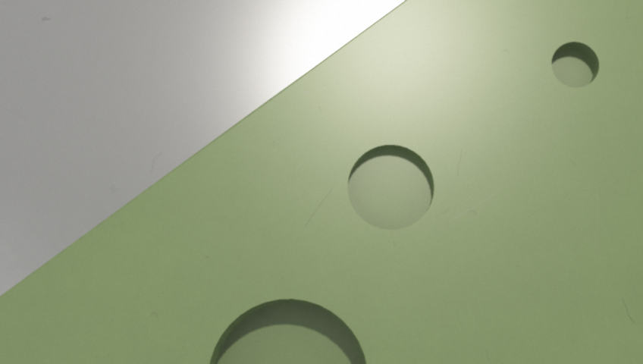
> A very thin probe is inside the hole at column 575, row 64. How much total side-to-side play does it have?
1 cm
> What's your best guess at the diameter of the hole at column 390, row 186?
2 cm
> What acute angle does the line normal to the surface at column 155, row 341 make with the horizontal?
90 deg
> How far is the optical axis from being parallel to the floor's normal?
10 deg
